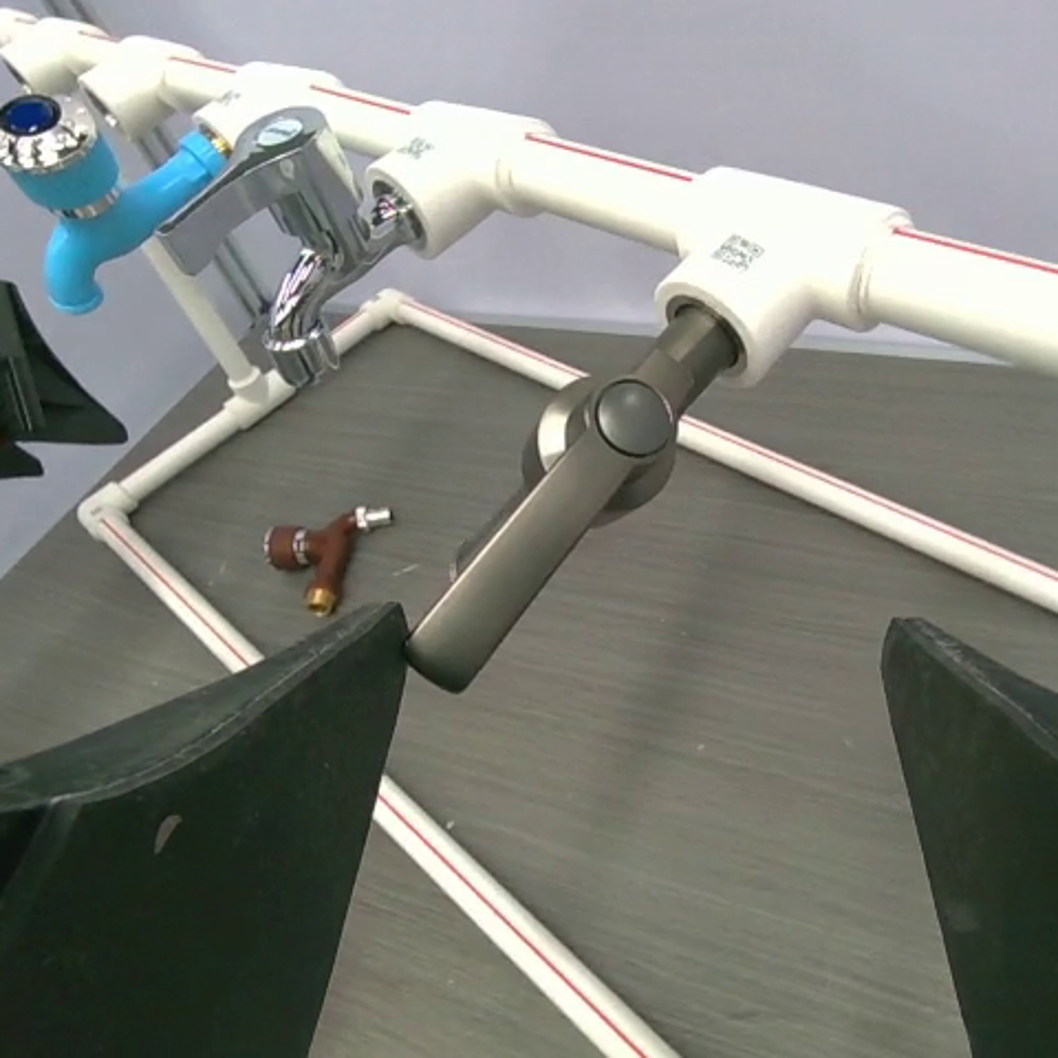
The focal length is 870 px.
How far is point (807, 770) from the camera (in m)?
0.542
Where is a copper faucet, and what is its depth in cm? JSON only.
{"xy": [292, 545], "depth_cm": 72.9}
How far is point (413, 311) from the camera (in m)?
0.964
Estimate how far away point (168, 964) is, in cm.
7.9
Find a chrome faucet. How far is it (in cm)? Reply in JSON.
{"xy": [287, 170], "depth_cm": 26.2}
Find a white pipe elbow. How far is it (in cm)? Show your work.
Location: (448, 170)
Edge pixels: (439, 255), (468, 106)
Apparent size = √((468 − 439)² + (255 − 106)²) = 152 px
Actual size ≈ 5.4 cm
Distance from the camera = focal length × actual size ÷ apparent size = 870 × 5.4 ÷ 152 = 30.9 cm
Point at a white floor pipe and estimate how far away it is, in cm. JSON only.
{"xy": [1056, 594], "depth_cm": 56.9}
